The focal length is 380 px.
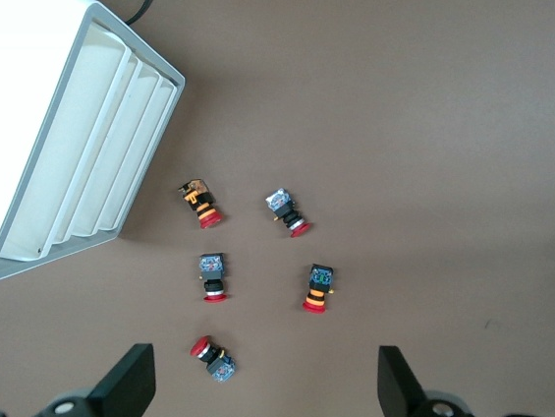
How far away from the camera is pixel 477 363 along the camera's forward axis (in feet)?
2.108

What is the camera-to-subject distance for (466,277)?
0.630 metres

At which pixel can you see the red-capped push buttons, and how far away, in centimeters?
[215, 360], 63.8 centimeters

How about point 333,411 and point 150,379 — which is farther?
point 333,411

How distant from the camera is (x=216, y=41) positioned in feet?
2.015

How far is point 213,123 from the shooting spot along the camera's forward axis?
24.63 inches

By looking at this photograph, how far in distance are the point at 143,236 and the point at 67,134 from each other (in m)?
0.285

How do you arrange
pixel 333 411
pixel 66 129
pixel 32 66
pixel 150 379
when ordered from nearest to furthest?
pixel 150 379
pixel 32 66
pixel 66 129
pixel 333 411

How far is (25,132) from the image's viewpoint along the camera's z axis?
349mm

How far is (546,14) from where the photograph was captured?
59.1cm

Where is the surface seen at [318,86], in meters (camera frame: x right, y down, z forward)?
(0.066, -0.195, 0.614)

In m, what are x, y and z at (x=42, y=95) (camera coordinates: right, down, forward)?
(-0.208, -0.099, 0.345)

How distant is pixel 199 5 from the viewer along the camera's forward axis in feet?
2.001

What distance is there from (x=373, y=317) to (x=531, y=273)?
27.8cm

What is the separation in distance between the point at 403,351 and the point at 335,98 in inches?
17.49

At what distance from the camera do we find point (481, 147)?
61.1 cm

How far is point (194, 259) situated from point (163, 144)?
196 millimetres

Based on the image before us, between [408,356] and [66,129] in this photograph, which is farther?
[408,356]
